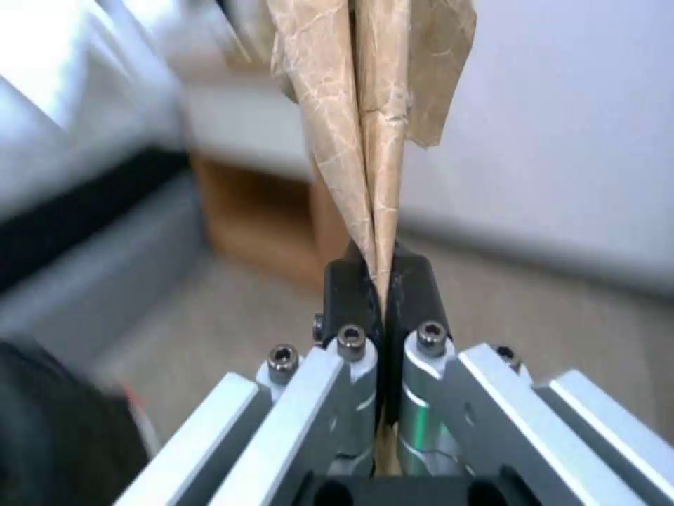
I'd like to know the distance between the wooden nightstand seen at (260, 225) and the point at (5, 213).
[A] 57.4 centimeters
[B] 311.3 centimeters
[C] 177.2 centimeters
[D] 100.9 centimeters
[A]
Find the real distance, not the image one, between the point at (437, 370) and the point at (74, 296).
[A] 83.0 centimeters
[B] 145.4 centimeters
[A]
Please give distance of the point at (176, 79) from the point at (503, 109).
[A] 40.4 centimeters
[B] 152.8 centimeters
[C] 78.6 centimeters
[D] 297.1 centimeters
[C]
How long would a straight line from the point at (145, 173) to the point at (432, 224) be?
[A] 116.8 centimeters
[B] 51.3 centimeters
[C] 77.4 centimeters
[C]
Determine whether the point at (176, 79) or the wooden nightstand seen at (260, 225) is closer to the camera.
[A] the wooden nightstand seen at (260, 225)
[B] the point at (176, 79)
[B]
